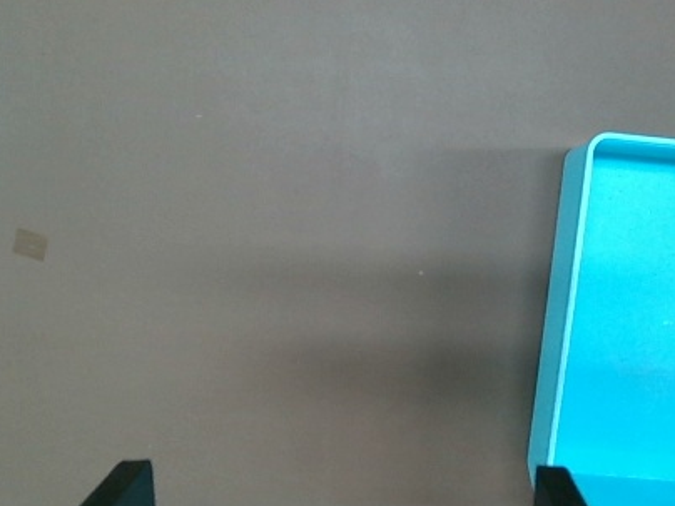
From the camera, how far is the point at (x=657, y=284)? (Unit: millimeters)
Answer:
556
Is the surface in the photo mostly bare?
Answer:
Yes, mostly bare.
i need the depth for the cyan bin at (x=565, y=311)
(Unit: millimeters)
Answer:
482
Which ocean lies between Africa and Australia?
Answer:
The Indian Ocean lies between Africa and Australia.
What's the camera depth reading for the point at (x=226, y=59)? (Unit: millimeters)
Answer:
566
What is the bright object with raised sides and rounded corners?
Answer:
It is an open plastic bin or tray.
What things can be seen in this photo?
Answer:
A blue bin, a small brownish square mark and two dark gripper tips can be seen on or above a plain grey surface.
